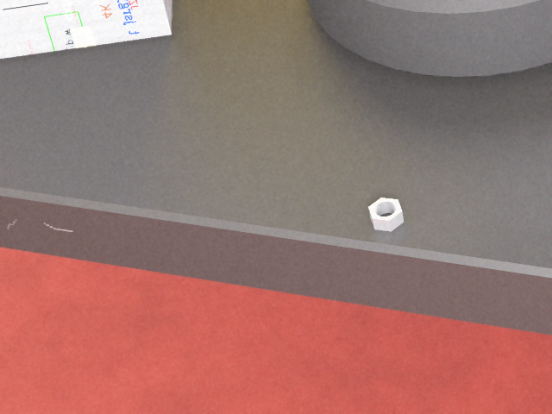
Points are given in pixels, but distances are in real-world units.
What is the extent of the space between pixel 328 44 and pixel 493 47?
0.220 ft

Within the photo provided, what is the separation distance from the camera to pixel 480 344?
5.074 ft

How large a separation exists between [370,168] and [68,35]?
0.134 metres

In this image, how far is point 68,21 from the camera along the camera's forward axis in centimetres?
70.8

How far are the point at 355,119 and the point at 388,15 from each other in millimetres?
36

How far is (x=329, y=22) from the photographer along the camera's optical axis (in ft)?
2.258

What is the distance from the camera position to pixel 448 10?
64.8 cm

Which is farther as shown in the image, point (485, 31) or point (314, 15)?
point (314, 15)

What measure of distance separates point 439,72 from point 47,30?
0.145 m

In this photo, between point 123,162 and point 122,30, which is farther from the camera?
point 122,30

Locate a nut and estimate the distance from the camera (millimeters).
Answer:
(384, 209), 628 millimeters

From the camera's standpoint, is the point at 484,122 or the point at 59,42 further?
the point at 59,42

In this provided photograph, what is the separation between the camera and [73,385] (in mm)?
1584

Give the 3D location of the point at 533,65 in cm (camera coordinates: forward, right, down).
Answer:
(66.3, 8.6, -4.7)

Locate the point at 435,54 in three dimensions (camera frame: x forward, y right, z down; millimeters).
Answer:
(662, 53, -51)

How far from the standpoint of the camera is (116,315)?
1.633 metres

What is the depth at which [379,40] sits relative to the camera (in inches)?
26.37

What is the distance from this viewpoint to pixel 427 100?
0.666 m
